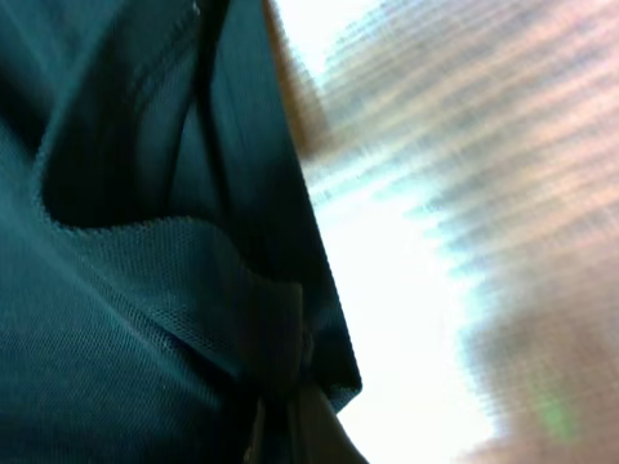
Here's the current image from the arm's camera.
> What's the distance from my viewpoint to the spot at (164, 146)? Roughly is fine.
Depth: 0.14 m.
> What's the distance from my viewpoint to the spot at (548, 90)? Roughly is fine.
Depth: 0.13 m.
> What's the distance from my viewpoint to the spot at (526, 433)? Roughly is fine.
Depth: 0.19 m.
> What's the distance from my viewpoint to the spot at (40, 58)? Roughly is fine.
Depth: 0.13 m.
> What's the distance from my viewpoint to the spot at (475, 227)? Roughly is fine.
Depth: 0.15 m.
